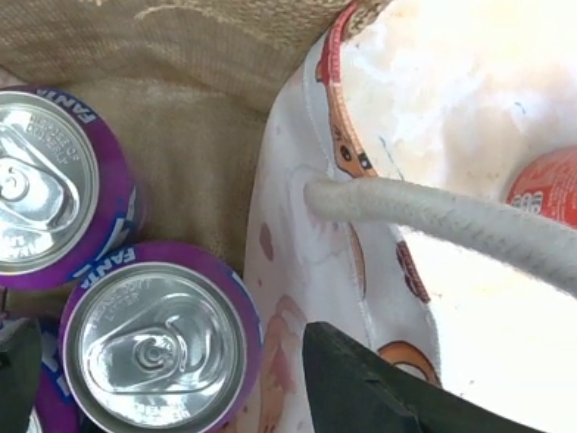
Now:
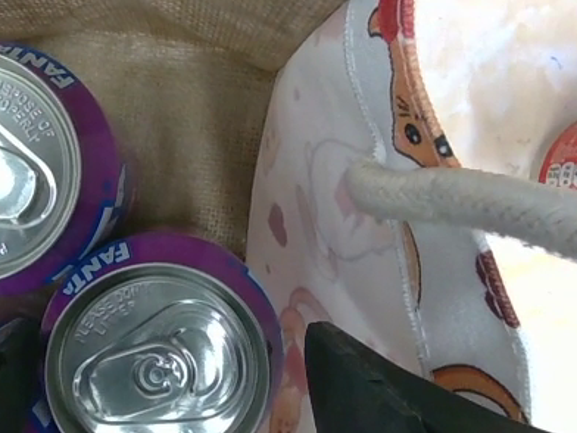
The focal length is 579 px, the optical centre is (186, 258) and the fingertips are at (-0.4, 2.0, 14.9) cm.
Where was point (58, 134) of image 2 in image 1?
[81, 159]
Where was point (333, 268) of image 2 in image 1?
[306, 274]
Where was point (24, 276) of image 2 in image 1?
[50, 271]
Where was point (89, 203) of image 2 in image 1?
[104, 215]
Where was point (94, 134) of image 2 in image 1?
[111, 160]
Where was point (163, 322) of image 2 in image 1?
[160, 310]
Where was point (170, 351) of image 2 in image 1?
[165, 334]
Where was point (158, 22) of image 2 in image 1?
[169, 71]
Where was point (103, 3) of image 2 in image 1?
[123, 55]
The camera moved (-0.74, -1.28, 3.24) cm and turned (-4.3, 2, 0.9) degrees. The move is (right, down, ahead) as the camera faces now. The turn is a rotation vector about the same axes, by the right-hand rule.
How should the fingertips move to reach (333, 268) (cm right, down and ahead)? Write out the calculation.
Match in image 1: (306, 274)
Lens distortion: small
With the camera's turn undone = (306, 274) rotated by (4.3, -2, -0.9) degrees = (285, 229)
Parallax in x = 285 - 333 = -48 px
Pixels from centre = 285 - 186 = 99 px
Depth = (focal length × move right - pixels from centre × move ahead) / parallax = (579 × (-0.74) - 99 × 3.24) / (-48) = (-428.46 - 320.76) / (-48) = -749.22 / (-48) = 15.6 cm
Right of the camera = (x - centre x) × depth / focal length = (333 - 186) × 15.6 / 579 = 4.0 cm
Down from the camera = (y - centre y) × depth / focal length = (268 - 258) × 15.6 / 579 = 0.3 cm
Offset = (right, down, depth) - fingertips = (4.0, 0.3, 15.6) - (-0.4, 2.0, 14.9) = (4.4, -1.7, 0.7) cm
If I closed now, would that point be between the fingertips? no
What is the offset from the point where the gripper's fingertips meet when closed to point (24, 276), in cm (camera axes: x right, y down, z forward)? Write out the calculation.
Match in image 1: (50, 271)
Lens distortion: small
With the camera's turn undone = (50, 271) rotated by (4.3, -2, -0.9) degrees = (28, 230)
Parallax in y = 230 - 276 = -46 px
Pixels from centre = 230 - 258 = -28 px
Depth = (focal length × move down - pixels from centre × move ahead) / parallax = (579 × (-1.28) - (-28) × 3.24) / (-46) = (-741.12 - (-90.72)) / (-46) = -650.4 / (-46) = 14.1 cm
Right of the camera = (x - centre x) × depth / focal length = (24 - 186) × 14.1 / 579 = -3.9 cm
Down from the camera = (y - centre y) × depth / focal length = (276 - 258) × 14.1 / 579 = 0.4 cm
Offset = (right, down, depth) - fingertips = (-3.9, 0.4, 14.1) - (-0.4, 2.0, 14.9) = (-3.5, -1.6, -0.8) cm
If I closed now, would that point be between the fingertips? maybe
